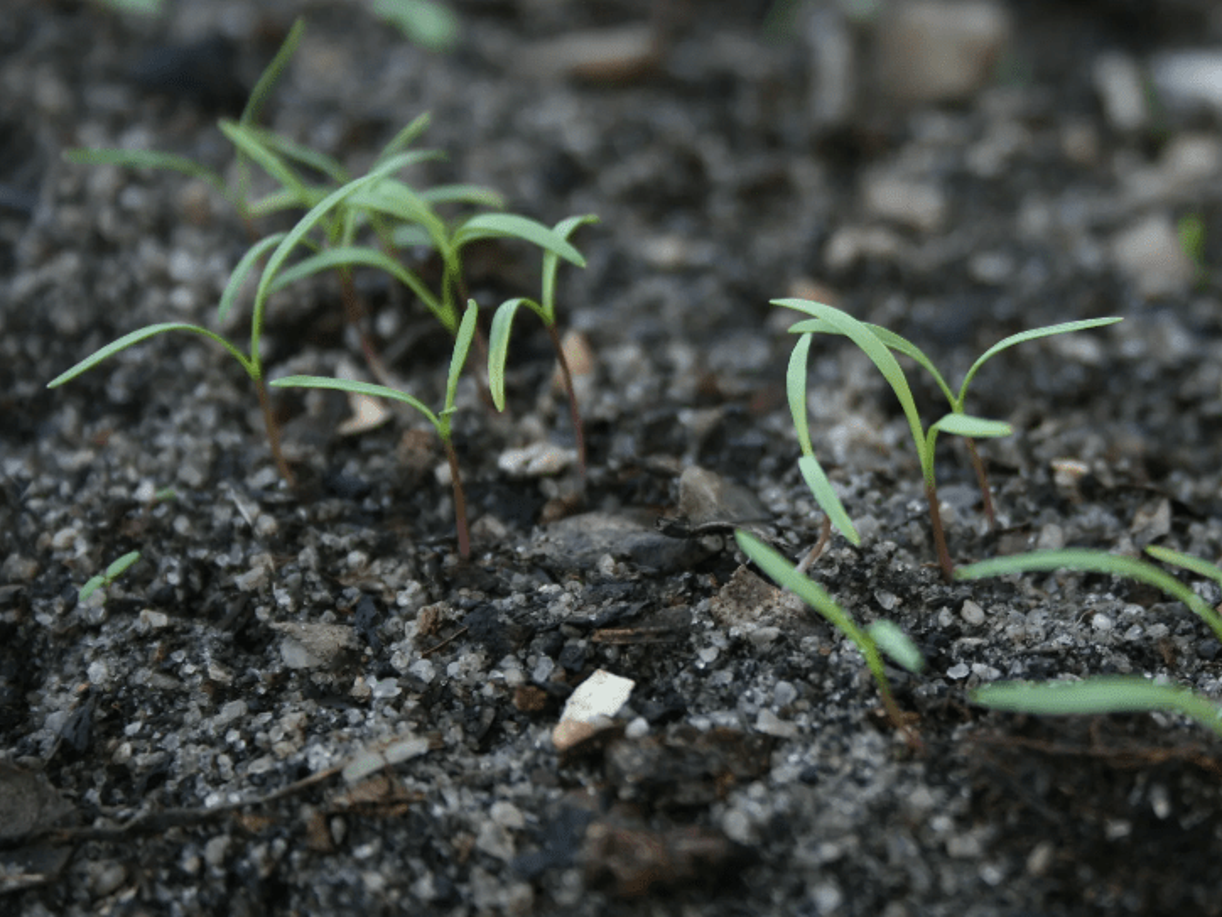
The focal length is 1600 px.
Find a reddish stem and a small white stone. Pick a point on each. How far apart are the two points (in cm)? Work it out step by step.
Reddish stem: pixel (571, 396), depth ≈ 10.9 cm
Small white stone: pixel (1209, 80), depth ≈ 16.1 cm
Difference in the image plane ≈ 6.7 cm
Depth difference = 16.1 - 10.9 = 5.2 cm
Total distance = sqrt(difference in the image plane^2 + depth difference^2) = sqrt(6.7^2 + 5.2^2) = 8.5 cm
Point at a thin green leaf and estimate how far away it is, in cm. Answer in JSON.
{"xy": [1109, 699], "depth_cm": 8.1}
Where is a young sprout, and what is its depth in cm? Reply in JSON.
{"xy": [267, 284], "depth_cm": 10.0}
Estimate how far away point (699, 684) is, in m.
0.097
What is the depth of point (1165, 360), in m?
0.129
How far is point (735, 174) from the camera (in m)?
0.147
